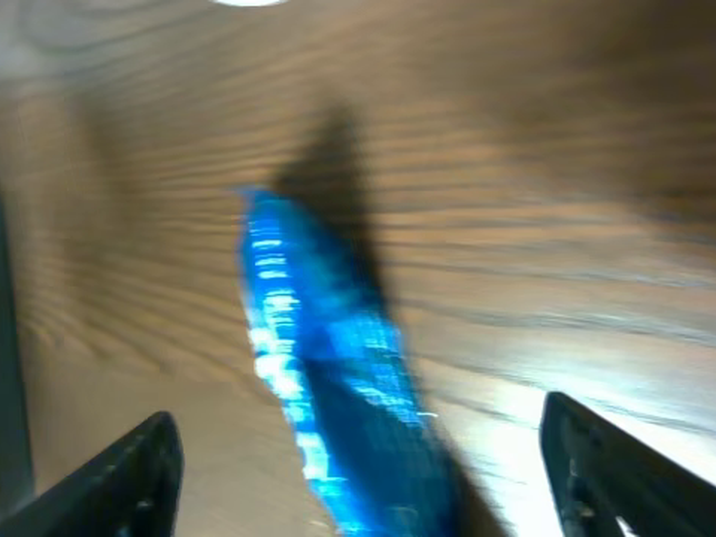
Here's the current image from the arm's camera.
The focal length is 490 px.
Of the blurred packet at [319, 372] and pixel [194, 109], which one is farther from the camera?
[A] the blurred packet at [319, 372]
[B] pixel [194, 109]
[B] pixel [194, 109]

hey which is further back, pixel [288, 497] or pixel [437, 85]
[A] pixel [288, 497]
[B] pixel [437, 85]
[A] pixel [288, 497]

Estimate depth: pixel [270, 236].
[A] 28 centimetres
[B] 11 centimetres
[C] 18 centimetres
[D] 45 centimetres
[C] 18 centimetres

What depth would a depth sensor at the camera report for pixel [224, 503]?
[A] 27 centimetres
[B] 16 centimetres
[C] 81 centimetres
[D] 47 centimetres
[A] 27 centimetres

